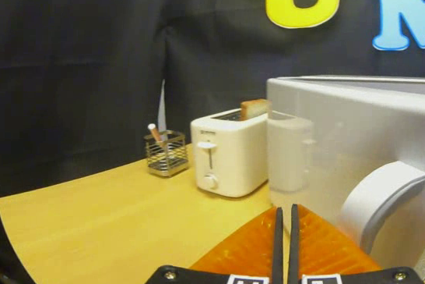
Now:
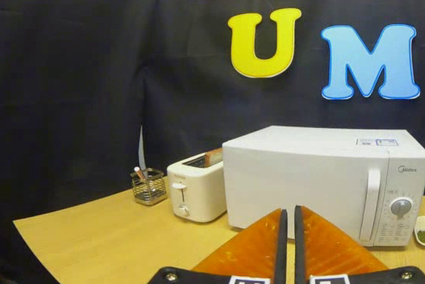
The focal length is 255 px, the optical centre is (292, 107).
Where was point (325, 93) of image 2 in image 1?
[377, 43]
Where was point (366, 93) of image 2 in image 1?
[423, 44]
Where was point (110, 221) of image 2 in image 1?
[114, 195]
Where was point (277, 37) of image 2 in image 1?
out of view
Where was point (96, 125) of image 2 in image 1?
[110, 89]
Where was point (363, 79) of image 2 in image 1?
[418, 28]
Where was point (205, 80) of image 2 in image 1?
[237, 35]
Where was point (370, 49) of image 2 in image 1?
out of view
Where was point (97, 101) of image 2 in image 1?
[112, 62]
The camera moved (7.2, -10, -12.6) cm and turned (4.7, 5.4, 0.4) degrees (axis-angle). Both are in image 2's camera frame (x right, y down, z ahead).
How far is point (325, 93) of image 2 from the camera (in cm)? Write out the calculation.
Match in image 1: (377, 43)
Lens distortion: too large to triangulate
Depth: about 87.7 cm
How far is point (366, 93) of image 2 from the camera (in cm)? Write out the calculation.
Match in image 1: (423, 44)
Lens distortion: too large to triangulate
Depth: about 83.7 cm
